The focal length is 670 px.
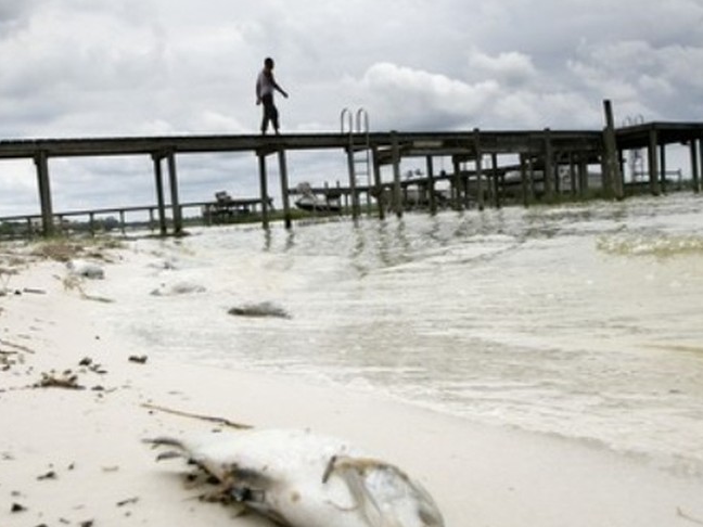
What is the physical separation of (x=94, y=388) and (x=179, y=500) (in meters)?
1.46

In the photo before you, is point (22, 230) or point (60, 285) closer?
point (60, 285)

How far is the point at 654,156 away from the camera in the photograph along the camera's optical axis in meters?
31.9

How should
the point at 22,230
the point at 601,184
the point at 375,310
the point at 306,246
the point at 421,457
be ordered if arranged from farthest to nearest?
the point at 601,184
the point at 22,230
the point at 306,246
the point at 375,310
the point at 421,457

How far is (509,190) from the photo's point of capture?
46926 mm

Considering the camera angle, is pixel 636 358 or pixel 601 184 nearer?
pixel 636 358

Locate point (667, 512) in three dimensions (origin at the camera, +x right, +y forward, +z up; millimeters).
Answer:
(865, 1846, -681)

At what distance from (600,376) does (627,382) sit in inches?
6.0

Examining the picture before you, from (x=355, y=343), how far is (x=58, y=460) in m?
2.75

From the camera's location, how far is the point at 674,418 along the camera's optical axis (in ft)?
8.81

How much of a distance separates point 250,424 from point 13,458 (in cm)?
83

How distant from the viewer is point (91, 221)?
28711mm

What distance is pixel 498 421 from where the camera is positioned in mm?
2709

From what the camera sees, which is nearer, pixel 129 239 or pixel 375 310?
pixel 375 310

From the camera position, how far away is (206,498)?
1.74 m

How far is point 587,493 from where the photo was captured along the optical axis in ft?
6.44

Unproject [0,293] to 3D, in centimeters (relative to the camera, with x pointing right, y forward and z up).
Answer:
(-310, 589, -26)

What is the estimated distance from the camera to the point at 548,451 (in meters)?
2.33

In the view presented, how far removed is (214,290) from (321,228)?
15.6m

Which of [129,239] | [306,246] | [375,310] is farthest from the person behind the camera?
[129,239]

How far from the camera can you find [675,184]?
1750 inches

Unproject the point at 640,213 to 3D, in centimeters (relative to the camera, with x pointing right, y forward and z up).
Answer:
(701, 1630, 122)

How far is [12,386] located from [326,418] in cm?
139
